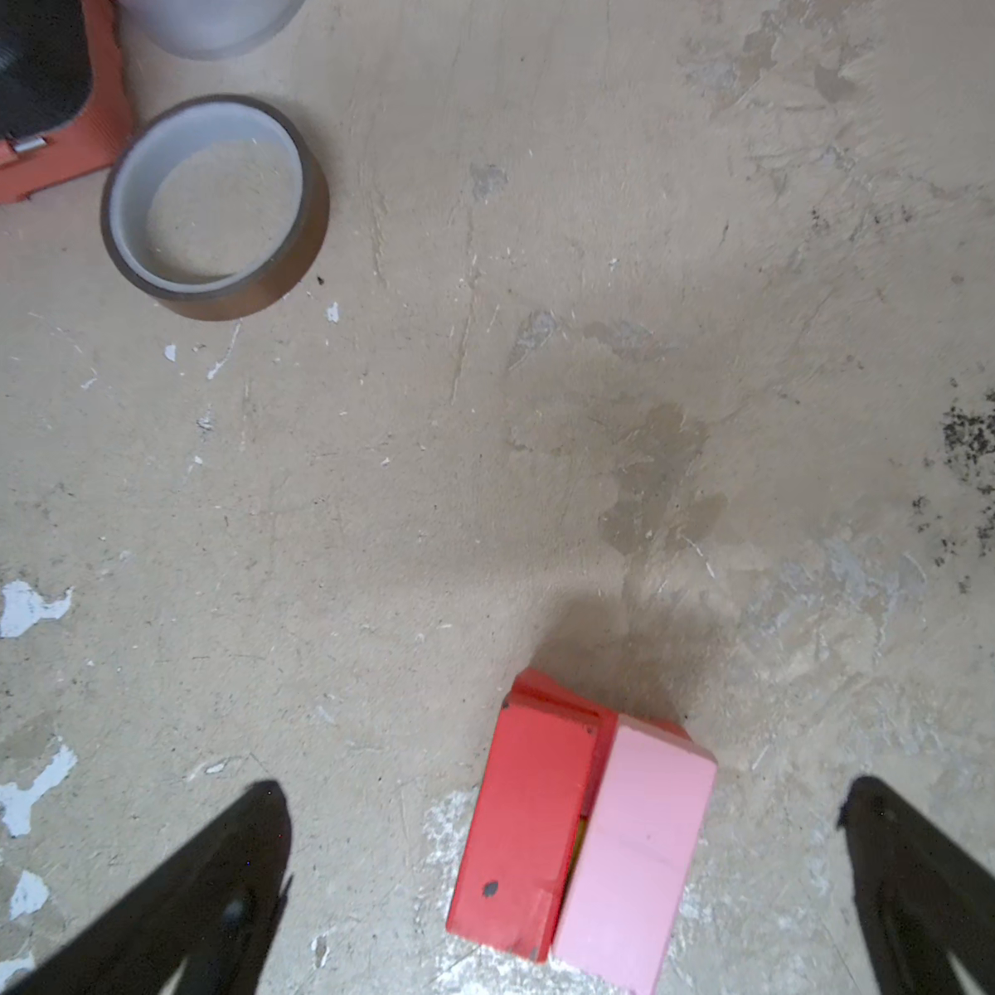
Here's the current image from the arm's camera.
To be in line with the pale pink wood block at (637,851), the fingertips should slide 2.2 centimeters to the right.
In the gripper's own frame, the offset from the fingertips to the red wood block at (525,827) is 0.9 centimeters to the left, 6.2 centimeters down and 4.0 centimeters forward.
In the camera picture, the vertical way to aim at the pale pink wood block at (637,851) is down.
